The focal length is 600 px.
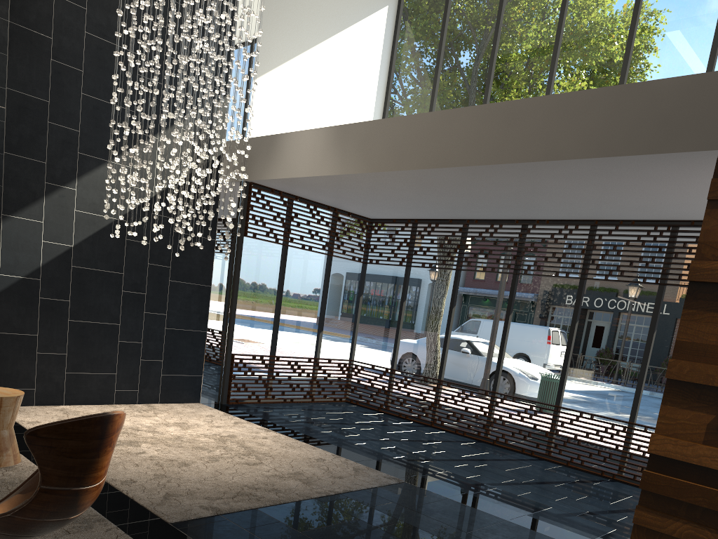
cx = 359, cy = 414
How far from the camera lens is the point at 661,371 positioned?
6.39 meters

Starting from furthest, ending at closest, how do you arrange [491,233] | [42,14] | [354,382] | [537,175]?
[354,382] → [491,233] → [42,14] → [537,175]

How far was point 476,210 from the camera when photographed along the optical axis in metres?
7.23

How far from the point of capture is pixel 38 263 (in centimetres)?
602

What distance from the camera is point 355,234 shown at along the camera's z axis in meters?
8.92

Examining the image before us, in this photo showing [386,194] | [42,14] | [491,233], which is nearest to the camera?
[42,14]

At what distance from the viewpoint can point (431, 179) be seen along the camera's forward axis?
5933 millimetres

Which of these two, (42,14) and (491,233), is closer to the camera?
(42,14)

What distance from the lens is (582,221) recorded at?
6901 mm

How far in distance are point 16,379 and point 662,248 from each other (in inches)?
268

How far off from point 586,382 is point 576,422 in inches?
18.8

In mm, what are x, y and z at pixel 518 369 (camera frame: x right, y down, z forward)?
(1987, -565, 7531)

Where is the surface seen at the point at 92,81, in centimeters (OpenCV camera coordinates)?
(-264, -331, 601)

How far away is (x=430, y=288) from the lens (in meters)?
8.41

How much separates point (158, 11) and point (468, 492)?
585 centimetres

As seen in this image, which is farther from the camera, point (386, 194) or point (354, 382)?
point (354, 382)

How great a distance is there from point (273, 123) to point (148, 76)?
167cm

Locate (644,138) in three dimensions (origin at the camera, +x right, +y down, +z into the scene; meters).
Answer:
(2.01, -1.95, 4.26)

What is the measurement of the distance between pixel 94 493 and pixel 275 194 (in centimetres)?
611

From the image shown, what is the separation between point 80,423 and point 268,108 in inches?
254

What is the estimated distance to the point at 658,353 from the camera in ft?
21.0

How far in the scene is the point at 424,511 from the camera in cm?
468

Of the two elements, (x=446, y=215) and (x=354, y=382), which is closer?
(x=446, y=215)
